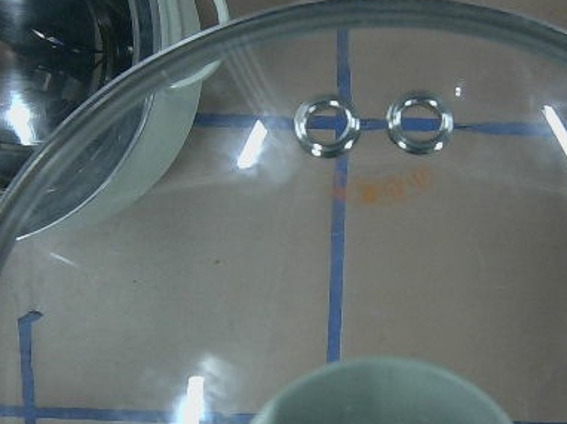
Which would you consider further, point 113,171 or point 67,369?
point 67,369

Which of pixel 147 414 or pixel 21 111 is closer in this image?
pixel 21 111

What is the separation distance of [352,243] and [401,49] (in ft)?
0.488

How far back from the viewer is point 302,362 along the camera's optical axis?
53.5 cm

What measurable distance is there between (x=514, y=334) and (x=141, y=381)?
292 mm

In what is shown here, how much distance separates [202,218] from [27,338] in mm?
164

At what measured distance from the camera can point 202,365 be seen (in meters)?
0.532

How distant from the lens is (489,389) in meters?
0.531

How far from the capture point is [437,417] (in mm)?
149

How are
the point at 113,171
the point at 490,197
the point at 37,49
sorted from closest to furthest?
the point at 113,171
the point at 37,49
the point at 490,197

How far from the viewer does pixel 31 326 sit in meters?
0.545

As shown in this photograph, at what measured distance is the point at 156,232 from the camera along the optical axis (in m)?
0.535

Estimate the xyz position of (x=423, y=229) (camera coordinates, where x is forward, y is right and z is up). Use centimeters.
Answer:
(52.1, 10.8, -1.3)

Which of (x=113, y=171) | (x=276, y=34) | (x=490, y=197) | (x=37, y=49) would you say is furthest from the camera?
(x=490, y=197)

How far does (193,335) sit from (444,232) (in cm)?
20.9

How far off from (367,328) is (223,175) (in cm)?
16.4

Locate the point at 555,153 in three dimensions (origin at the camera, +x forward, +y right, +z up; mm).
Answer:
(500, 203, 44)

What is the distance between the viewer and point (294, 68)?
493 mm

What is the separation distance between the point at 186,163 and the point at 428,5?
1.181 ft

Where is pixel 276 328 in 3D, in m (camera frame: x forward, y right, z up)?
(0.534, -0.005, -0.091)

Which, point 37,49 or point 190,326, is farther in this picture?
point 190,326

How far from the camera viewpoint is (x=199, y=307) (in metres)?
0.534

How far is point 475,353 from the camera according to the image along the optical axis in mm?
529
